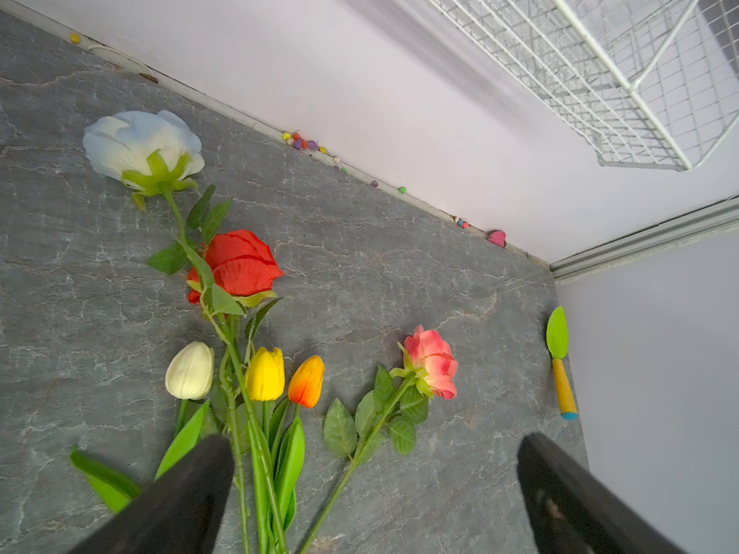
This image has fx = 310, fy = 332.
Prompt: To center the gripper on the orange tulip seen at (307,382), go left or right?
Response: left

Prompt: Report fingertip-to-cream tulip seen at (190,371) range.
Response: approximately 21.6 cm

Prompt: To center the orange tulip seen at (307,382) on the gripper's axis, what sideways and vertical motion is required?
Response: left: 6.1 cm; down: 13.7 cm

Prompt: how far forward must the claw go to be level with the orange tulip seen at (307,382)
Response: approximately 16.3 cm

